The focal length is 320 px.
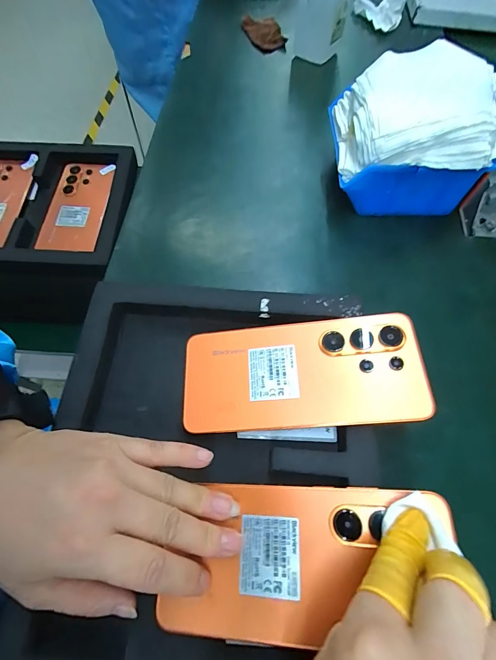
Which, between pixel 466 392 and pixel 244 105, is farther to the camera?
pixel 244 105

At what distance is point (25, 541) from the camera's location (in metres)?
0.15

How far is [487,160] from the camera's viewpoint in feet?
0.83

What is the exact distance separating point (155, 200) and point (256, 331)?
0.21 m

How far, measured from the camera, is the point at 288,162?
378mm

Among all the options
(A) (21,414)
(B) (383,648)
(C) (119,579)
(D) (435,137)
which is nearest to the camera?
(B) (383,648)

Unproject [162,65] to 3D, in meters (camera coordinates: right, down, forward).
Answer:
(-0.216, -0.668, 0.799)

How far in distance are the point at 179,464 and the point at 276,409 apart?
0.239 feet

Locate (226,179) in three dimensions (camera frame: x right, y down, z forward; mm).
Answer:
(-24, -168, 354)

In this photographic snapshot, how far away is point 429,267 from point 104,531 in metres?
0.33

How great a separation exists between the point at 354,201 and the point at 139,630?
36.8 centimetres

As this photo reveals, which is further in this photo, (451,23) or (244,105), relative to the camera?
(451,23)

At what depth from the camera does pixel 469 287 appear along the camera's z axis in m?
0.30

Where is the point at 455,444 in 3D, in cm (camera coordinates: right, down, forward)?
(15.5, 8.6, 23.7)

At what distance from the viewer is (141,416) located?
0.24 meters

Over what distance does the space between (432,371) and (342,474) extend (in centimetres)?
12.2

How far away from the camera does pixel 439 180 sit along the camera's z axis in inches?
11.08

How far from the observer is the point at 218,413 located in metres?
0.23

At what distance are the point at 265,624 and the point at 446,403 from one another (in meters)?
0.20

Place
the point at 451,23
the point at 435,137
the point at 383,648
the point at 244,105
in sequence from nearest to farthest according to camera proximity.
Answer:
the point at 383,648 < the point at 435,137 < the point at 244,105 < the point at 451,23

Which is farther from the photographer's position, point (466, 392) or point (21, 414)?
point (466, 392)

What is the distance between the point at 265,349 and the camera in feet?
0.78

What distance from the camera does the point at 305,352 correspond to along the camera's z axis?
234 millimetres
